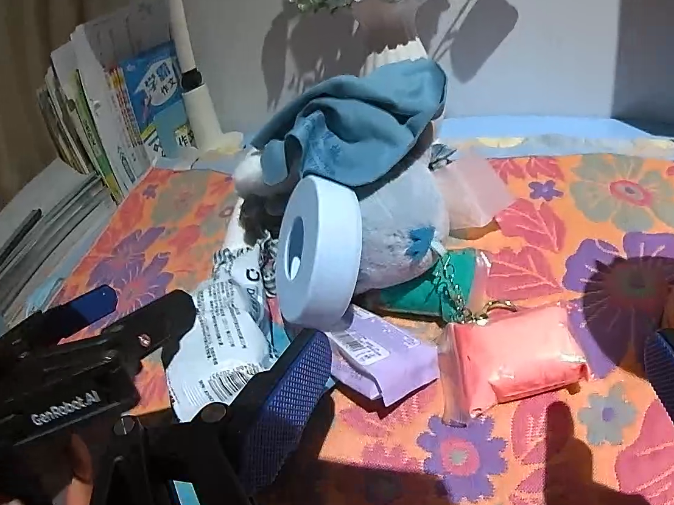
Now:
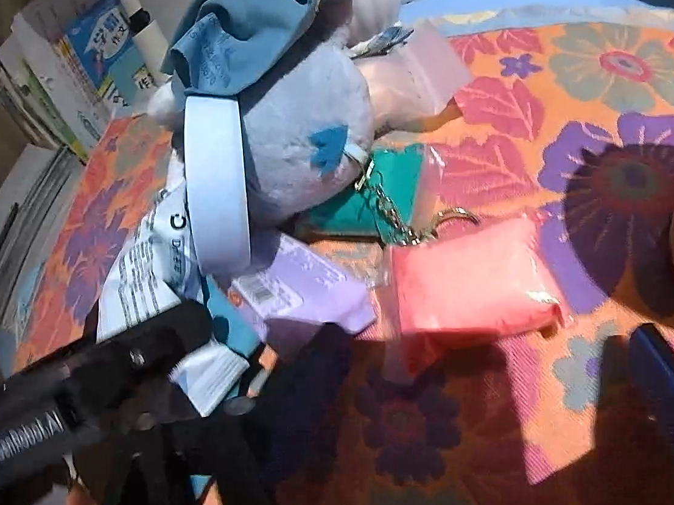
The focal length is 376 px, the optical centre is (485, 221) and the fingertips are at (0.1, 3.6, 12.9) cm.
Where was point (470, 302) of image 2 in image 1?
[523, 360]
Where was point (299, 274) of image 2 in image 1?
[382, 335]
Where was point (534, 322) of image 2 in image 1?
[567, 378]
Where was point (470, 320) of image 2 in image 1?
[522, 374]
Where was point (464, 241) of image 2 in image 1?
[514, 319]
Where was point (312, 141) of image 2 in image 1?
[410, 235]
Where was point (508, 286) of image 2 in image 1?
[550, 350]
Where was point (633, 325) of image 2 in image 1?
[636, 385]
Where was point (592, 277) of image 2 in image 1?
[604, 352]
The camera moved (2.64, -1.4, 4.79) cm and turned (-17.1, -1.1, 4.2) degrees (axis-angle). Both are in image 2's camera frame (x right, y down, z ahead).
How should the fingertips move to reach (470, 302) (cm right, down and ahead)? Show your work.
Same point in image 1: (523, 360)
Lens distortion: small
With the camera's turn undone = (523, 360) rotated by (17.1, 1.1, -4.2) degrees = (533, 239)
Parallax in x = 533 - 470 = 63 px
Pixels from centre = 533 - 485 = 48 px
Depth = (focal length × move right - pixels from centre × move ahead) / parallax = (376 × 2.64 - 48 × 4.79) / 63 = (992.64 - 229.92) / 63 = 762.72 / 63 = 12.1 cm
Right of the camera = (x - centre x) × depth / focal length = (470 - 485) × 12.1 / 376 = -0.5 cm
Down from the camera = (y - centre y) × depth / focal length = (302 - 221) × 12.1 / 376 = 2.6 cm
Offset = (right, down, depth) - fingertips = (-0.5, 2.6, 12.1) - (0.1, 3.6, 12.9) = (-0.6, -1.0, -0.8) cm
Is that point where the fingertips would close? maybe
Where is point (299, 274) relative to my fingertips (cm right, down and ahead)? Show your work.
Same point in image 1: (382, 335)
Lens distortion: too large to triangulate
Estimated depth ≈ 12.8 cm
Right of the camera ≈ -7.0 cm
Down from the camera ≈ 2.0 cm
Offset = (right, down, depth) - fingertips = (-7.0, 2.0, 12.8) - (0.1, 3.6, 12.9) = (-7.1, -1.6, -0.1) cm
Is that point where the fingertips would close? no
